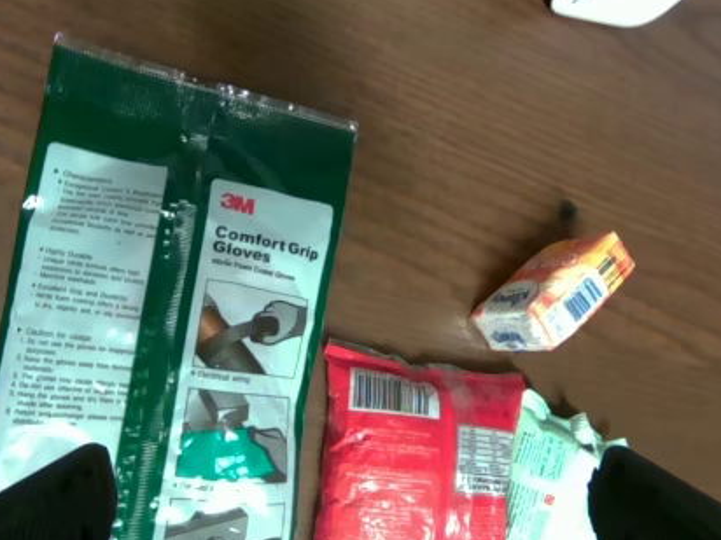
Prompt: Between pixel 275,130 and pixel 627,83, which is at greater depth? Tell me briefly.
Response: It would be pixel 627,83.

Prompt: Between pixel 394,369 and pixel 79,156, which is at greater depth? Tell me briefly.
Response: It would be pixel 394,369.

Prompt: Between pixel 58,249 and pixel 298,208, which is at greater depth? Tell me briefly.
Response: It would be pixel 298,208.

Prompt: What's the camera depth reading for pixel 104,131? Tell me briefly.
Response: The camera is 24 cm from pixel 104,131.

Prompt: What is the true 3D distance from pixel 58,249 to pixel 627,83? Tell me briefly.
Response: It comes to 36 cm.

